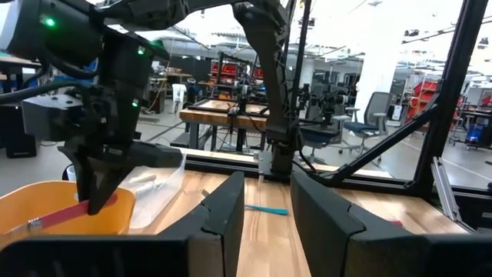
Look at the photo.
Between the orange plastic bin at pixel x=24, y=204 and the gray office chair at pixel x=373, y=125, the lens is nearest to the orange plastic bin.
